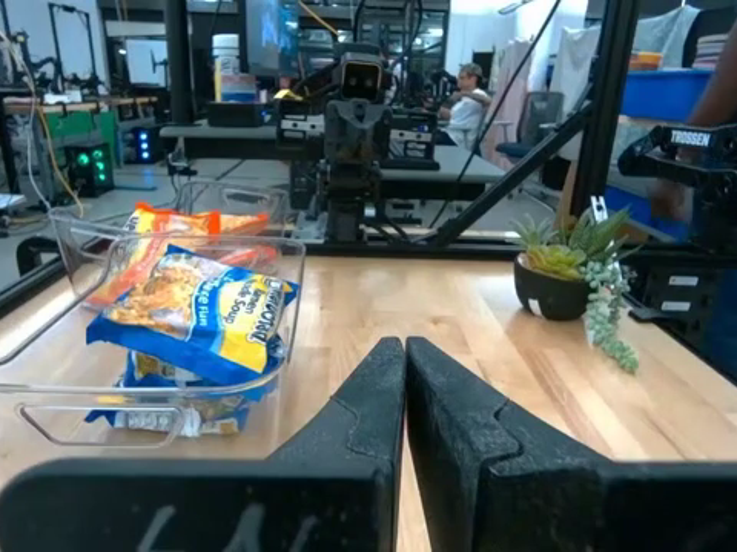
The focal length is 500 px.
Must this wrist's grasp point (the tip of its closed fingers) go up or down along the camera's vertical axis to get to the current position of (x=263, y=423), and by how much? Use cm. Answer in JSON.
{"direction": "down", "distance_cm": 9.0}

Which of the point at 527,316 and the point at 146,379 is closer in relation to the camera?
the point at 146,379

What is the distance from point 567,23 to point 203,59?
5504 millimetres

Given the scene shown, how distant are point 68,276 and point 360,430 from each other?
62.2 cm

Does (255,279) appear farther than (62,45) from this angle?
No

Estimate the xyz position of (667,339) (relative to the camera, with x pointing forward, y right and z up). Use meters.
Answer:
(0.534, 0.320, -0.068)

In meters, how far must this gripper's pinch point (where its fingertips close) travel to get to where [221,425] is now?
0.293

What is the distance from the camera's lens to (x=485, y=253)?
759mm

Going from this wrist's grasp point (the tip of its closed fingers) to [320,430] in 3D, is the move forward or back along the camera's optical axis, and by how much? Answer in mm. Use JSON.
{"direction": "back", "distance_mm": 43}

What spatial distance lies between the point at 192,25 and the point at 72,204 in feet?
11.730

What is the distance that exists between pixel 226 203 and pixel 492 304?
0.396 m

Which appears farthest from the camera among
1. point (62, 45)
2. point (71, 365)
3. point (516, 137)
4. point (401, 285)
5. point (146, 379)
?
point (516, 137)

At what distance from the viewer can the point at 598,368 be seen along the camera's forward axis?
1.541 ft

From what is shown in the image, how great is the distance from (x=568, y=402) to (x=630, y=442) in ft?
0.187

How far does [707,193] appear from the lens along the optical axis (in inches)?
30.44

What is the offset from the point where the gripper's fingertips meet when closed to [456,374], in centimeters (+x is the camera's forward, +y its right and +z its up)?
(-2.3, 0.7, 0.3)

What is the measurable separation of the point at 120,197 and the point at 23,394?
489.1 cm

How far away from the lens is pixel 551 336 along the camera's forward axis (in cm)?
52.8

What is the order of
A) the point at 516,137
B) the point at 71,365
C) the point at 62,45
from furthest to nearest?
the point at 516,137 > the point at 62,45 > the point at 71,365

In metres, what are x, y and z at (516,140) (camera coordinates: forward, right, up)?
(5.714, 1.689, 1.552)

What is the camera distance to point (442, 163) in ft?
4.016

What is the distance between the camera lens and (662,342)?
1.735 ft

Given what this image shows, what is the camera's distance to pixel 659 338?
21.12 inches

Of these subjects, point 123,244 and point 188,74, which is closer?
point 123,244

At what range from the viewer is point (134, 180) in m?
5.109

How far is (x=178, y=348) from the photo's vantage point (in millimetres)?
308

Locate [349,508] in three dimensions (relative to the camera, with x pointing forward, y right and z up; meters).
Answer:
(0.035, -0.001, -0.017)
